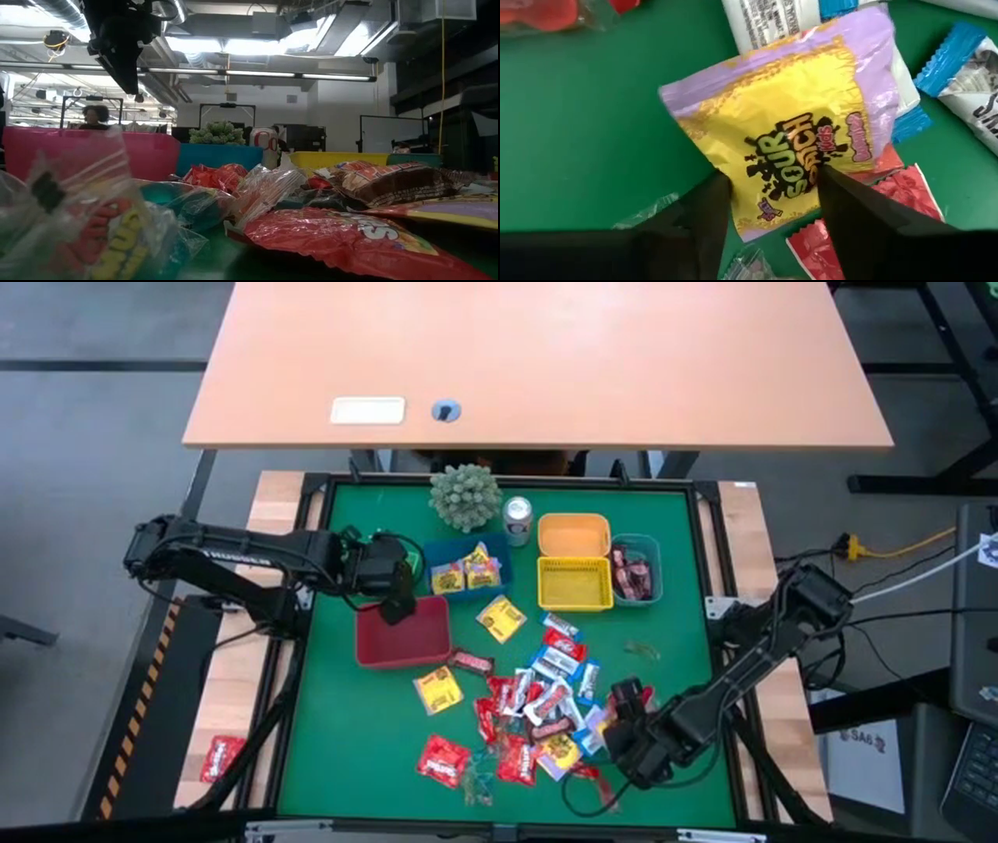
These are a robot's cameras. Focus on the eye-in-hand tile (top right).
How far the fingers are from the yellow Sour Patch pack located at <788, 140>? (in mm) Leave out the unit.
27
